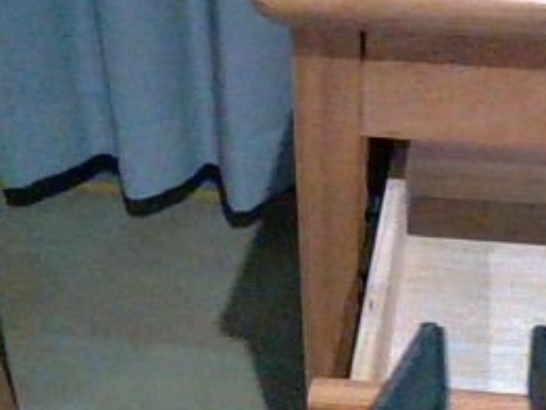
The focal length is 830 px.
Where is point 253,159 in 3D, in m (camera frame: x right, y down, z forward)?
(-0.021, -0.055, 0.999)

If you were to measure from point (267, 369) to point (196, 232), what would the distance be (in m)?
0.288

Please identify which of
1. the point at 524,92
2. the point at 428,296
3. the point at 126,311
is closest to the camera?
the point at 524,92

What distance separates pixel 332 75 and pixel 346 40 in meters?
0.020

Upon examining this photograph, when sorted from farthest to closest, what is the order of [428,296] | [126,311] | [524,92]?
[126,311] > [428,296] > [524,92]

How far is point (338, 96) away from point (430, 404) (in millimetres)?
329

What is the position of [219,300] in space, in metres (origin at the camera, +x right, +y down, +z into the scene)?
(-0.056, 0.106, 0.948)

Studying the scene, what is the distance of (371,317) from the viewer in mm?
402

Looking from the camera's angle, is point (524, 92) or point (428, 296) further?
point (428, 296)

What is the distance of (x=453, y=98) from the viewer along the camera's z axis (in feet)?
1.314

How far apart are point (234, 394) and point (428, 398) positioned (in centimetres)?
74.5

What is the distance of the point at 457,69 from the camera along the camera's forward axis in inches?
15.42

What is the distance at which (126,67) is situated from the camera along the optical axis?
94.8cm

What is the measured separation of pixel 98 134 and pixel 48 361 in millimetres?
339

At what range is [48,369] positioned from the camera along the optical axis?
2.803 ft

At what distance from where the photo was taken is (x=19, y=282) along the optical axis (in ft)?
3.238

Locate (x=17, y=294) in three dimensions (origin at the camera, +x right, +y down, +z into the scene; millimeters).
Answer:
(-274, 97, 966)

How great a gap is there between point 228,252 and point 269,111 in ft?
0.613

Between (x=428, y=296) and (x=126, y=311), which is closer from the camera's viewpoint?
(x=428, y=296)

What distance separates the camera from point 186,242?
41.84 inches

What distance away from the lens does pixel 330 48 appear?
389mm

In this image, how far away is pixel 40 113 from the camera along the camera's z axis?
102.9cm
